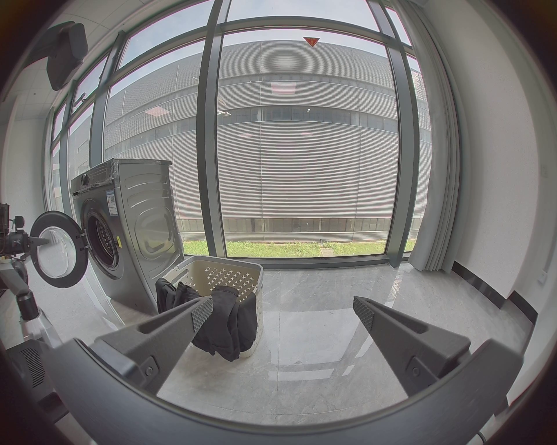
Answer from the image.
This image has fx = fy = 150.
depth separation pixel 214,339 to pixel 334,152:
0.611 m
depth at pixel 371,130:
0.900 m
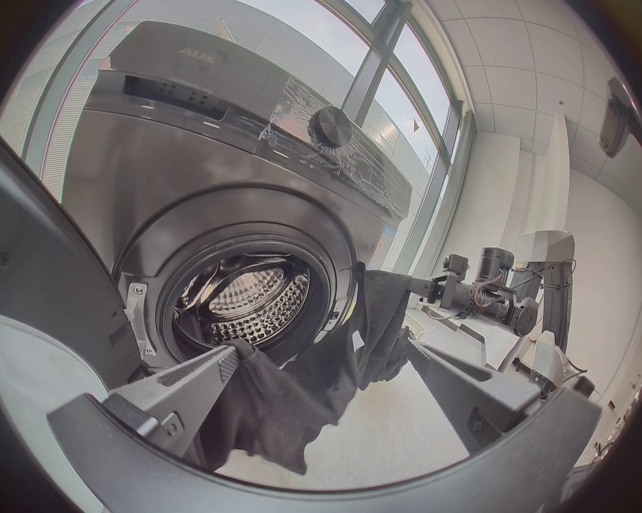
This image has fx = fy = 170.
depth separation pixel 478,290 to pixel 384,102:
0.707 m
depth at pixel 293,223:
0.252 m
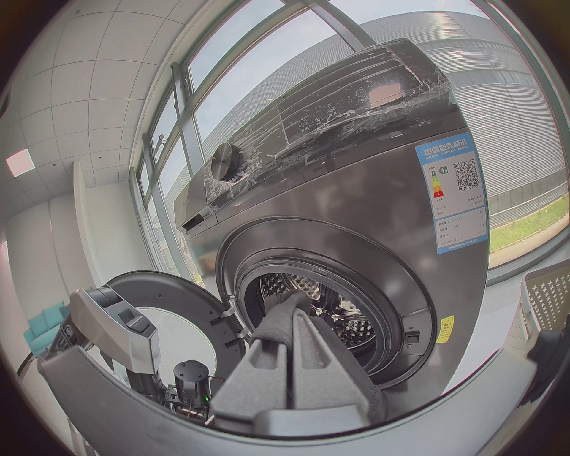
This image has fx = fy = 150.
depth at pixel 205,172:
0.268 m
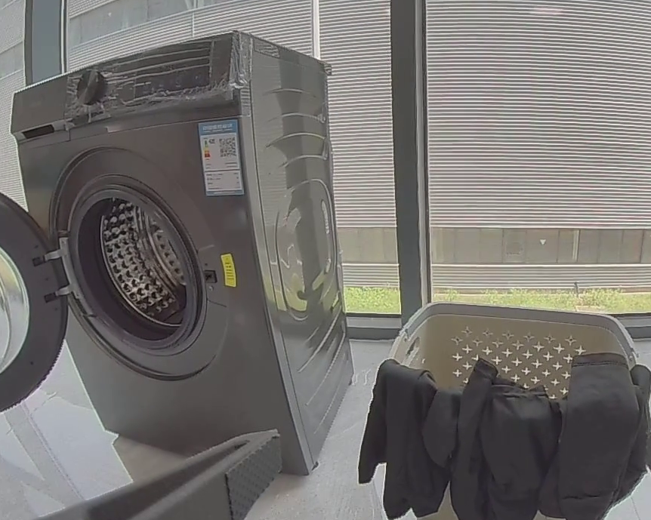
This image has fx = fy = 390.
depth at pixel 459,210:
1.136 m
